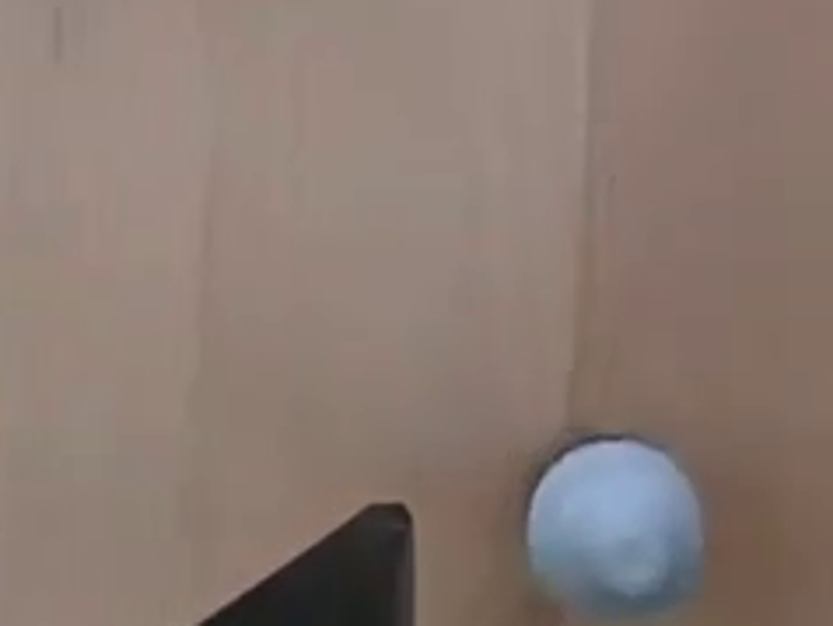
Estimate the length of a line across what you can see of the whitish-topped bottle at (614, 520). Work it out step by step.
True size ≈ 1.9 cm
Opposite edges: (614, 435), (614, 617)
Size in the image = 617 − 435 = 182 px
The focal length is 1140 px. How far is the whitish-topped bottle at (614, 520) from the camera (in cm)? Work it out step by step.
Distance = focal length × true size / size in the image = 1140 × 1.9 / 182 = 11.9 cm
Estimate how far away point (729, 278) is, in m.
0.14
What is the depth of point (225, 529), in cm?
14.3
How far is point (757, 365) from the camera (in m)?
0.14
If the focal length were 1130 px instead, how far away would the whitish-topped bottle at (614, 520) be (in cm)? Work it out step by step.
Distance = focal length × true size / size in the image = 1130 × 1.9 / 182 = 11.8 cm
